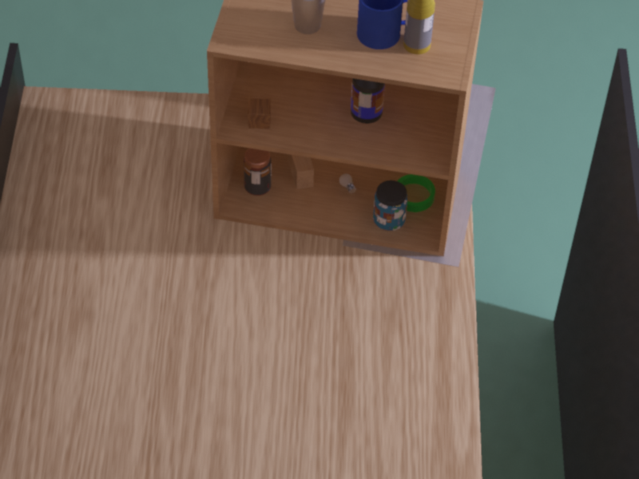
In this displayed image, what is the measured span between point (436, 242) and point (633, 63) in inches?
75.30

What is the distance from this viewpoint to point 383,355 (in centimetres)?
343.6

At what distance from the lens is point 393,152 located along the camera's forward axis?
11.265 feet

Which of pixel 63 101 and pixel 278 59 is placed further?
pixel 63 101

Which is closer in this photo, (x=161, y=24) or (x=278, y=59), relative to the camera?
(x=278, y=59)

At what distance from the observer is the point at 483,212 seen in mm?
4858

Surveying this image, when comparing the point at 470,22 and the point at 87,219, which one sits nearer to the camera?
the point at 470,22

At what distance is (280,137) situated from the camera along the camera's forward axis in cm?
345.1

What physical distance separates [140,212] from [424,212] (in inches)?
25.34

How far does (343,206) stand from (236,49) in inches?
22.41

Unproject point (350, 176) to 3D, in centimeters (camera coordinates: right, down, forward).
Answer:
(7.0, -14.5, 369.7)

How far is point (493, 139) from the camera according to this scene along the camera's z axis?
504.6cm

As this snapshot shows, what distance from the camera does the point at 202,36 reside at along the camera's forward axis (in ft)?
17.385

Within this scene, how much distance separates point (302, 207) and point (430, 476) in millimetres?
736

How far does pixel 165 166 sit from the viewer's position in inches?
147.78

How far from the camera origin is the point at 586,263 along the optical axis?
160.46 inches

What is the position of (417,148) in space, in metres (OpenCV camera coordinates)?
(0.209, -0.195, 3.442)
